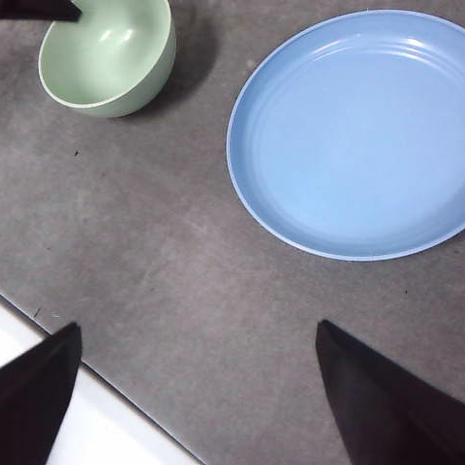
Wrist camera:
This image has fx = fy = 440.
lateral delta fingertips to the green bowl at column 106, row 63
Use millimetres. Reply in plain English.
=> The TCP must translate sideways to align with the green bowl at column 106, row 63, by 96 millimetres to the left.
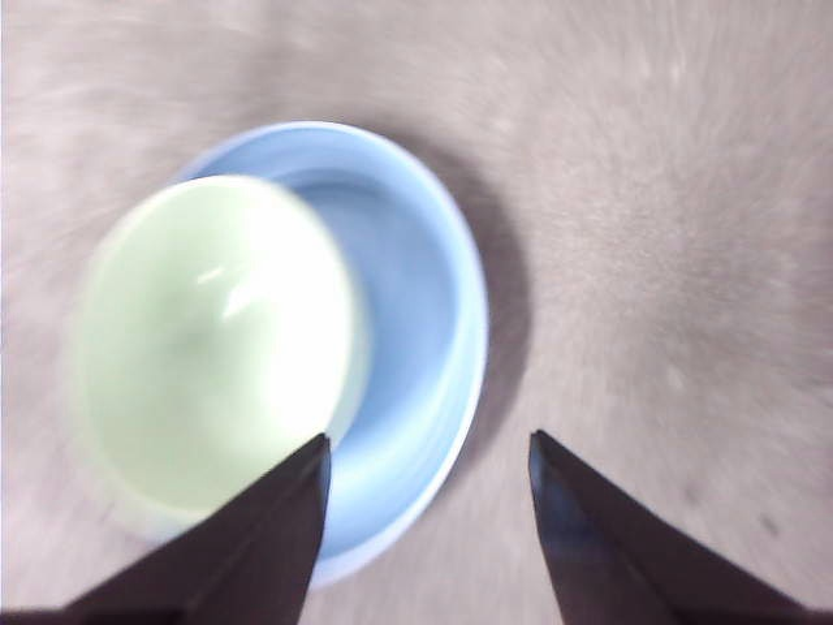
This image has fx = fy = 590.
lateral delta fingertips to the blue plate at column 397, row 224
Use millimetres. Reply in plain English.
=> The TCP must translate sideways to align with the blue plate at column 397, row 224, by 14 millimetres to the left.
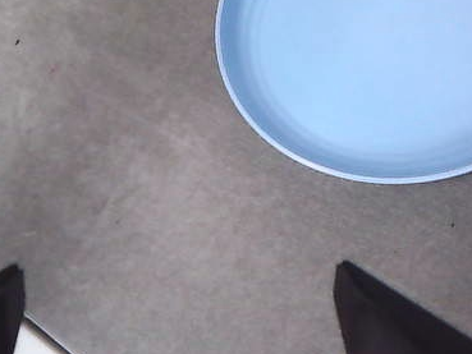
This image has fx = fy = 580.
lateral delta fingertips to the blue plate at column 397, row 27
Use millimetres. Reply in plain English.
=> The TCP must translate sideways to align with the blue plate at column 397, row 27, by 127 millimetres to the right.
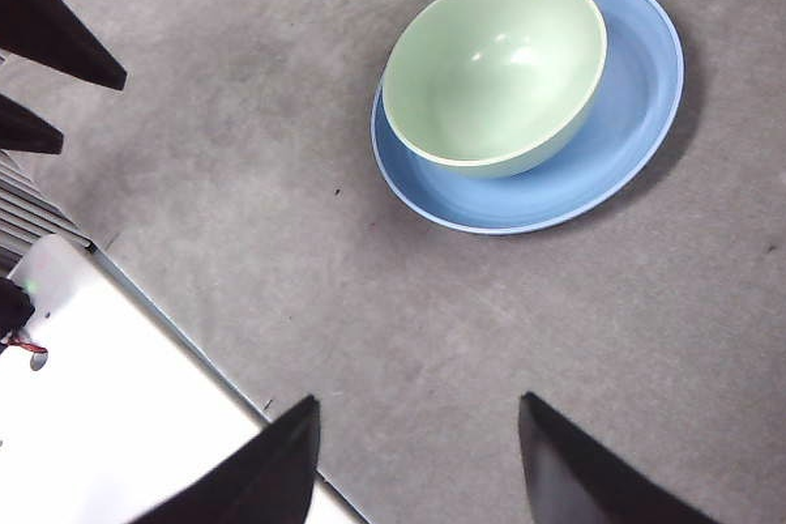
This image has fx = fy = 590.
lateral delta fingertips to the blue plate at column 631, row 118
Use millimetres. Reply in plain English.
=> The TCP must translate sideways to align with the blue plate at column 631, row 118, by 131 millimetres to the right.
